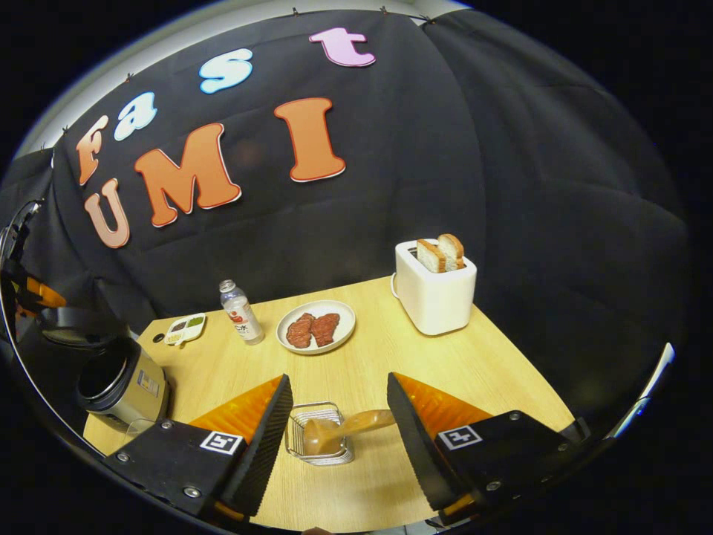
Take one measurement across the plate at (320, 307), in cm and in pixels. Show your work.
True span ≈ 19.5 cm
Opposite edges: (278, 338), (355, 316)
Span in the image = √((355 − 278)² + (338 − 316)²) = 80 px
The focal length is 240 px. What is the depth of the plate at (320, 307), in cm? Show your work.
Distance = focal length × true span ÷ span in the image = 240 × 19.5 ÷ 80 = 58.5 cm
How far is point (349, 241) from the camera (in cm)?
72.0
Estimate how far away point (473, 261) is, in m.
0.779
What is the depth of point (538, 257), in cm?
52.7
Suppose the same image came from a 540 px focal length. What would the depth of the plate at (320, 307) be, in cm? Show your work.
Distance = focal length × true span ÷ span in the image = 540 × 19.5 ÷ 80 = 131.6 cm
